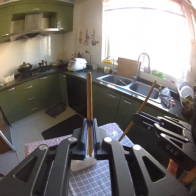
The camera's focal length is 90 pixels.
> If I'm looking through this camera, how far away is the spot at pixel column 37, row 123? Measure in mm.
1389 mm
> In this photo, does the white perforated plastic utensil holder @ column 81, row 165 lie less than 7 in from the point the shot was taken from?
no
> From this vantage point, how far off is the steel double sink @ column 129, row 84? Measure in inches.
42.0 in
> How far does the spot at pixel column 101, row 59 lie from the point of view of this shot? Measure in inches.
61.2 in
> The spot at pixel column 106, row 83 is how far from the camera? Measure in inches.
40.9 in
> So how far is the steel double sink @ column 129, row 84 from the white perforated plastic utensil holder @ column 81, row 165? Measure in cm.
98.6 cm
